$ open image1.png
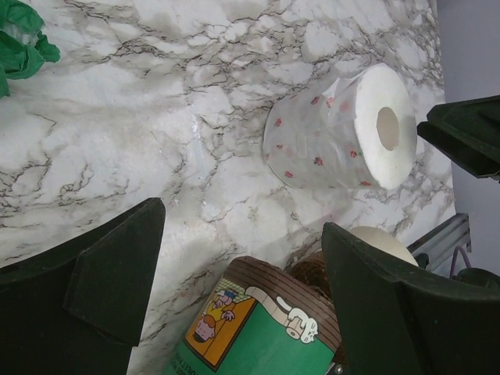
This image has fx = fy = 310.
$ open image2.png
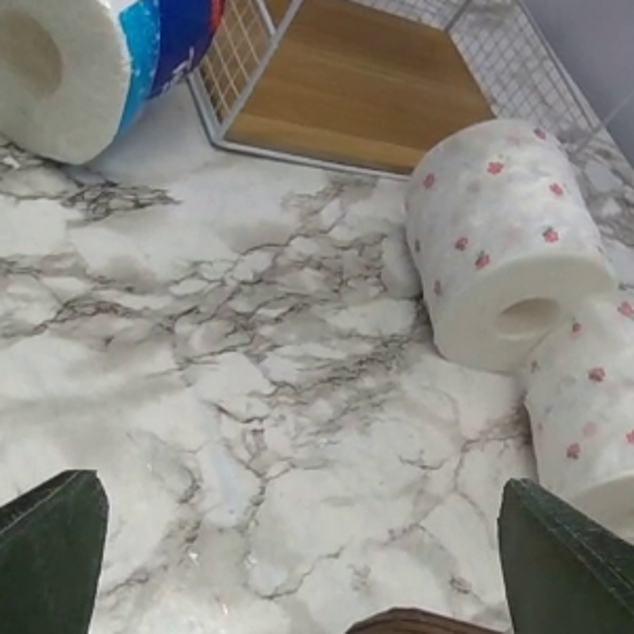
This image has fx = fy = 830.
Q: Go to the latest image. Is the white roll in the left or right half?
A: right
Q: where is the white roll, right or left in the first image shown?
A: right
